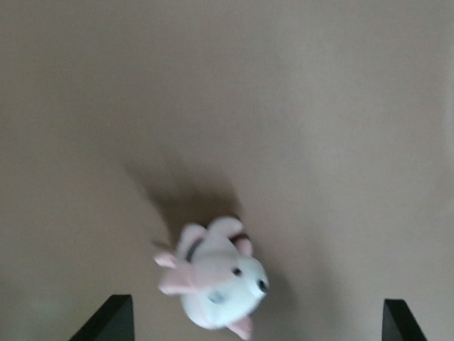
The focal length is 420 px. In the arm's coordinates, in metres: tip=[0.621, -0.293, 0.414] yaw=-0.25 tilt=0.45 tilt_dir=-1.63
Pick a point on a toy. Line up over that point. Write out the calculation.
Toy: pixel (219, 282)
Where the gripper would land: (243, 50)
Offset right in the image: about -0.052 m
Offset up in the image: about -0.276 m
Image right, in the arm's axes = (cos(yaw), sin(yaw)) = (cos(-0.25), sin(-0.25)) = (0.969, -0.247)
Image up, in the arm's axes = (-sin(yaw), cos(yaw)) = (0.247, 0.969)
Move = offset right * image right + offset up * image up = -0.052 * (0.969, -0.247) + (-0.276) * (0.247, 0.969) = (-0.119, -0.255) m
New position = tip + move = (0.621, -0.293) + (-0.119, -0.255) = (0.502, -0.548) m
Length of the move = sqrt((-0.119)^2 + (-0.255)^2) = 0.281 m
Lined up before the move (within 0.02 m)? 0.281 >= 0.02, so no
